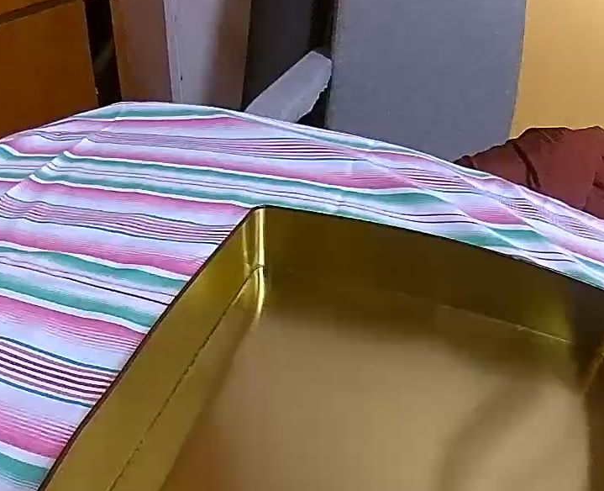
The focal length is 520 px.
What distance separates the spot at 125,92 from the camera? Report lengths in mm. about 1143 mm
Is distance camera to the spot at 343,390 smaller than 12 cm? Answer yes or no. no
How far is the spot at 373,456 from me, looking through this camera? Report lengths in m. about 0.245 m
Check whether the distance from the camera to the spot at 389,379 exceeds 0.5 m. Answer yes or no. no
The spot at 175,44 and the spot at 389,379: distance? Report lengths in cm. about 133.3 cm
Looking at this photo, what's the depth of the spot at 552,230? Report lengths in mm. about 462 mm
